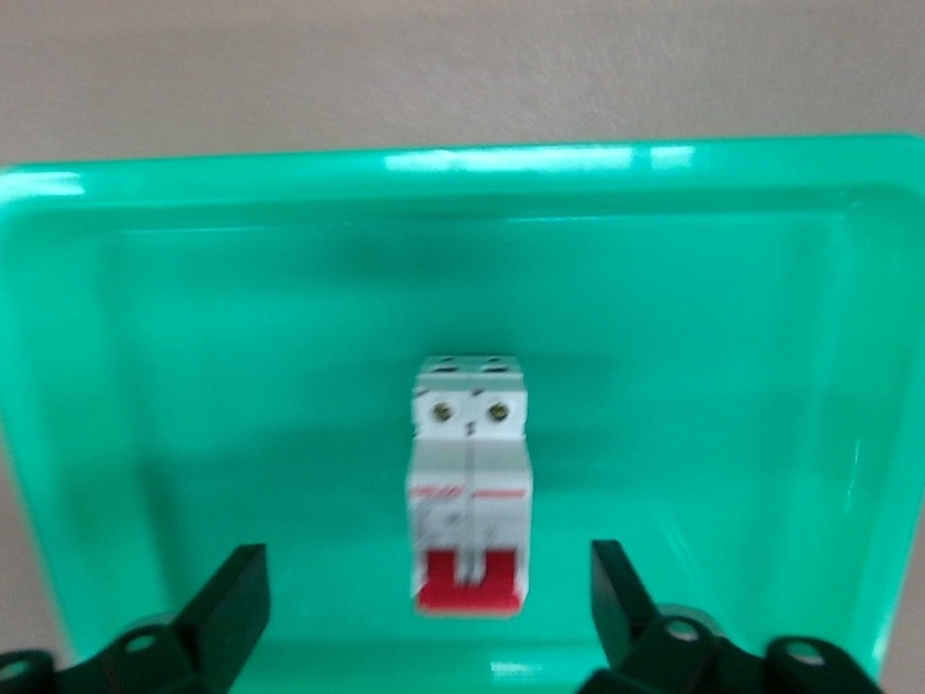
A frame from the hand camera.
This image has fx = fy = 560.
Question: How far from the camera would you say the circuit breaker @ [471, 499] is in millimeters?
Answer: around 164 mm

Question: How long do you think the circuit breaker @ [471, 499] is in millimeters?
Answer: around 88 mm

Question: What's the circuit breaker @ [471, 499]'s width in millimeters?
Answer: around 36 mm

